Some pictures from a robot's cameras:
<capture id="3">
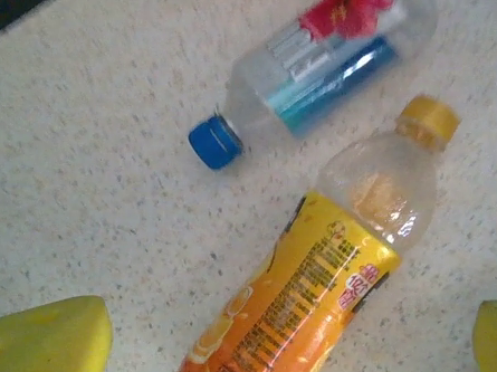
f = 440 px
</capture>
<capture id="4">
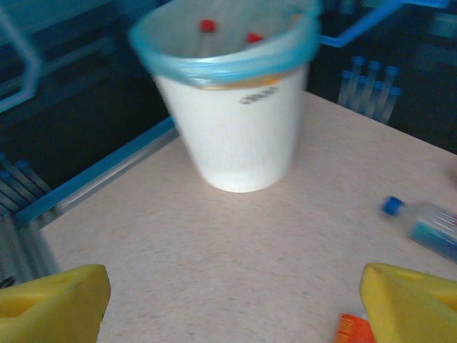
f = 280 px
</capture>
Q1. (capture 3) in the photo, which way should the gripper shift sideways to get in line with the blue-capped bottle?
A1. Right

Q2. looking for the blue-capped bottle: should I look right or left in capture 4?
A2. Right

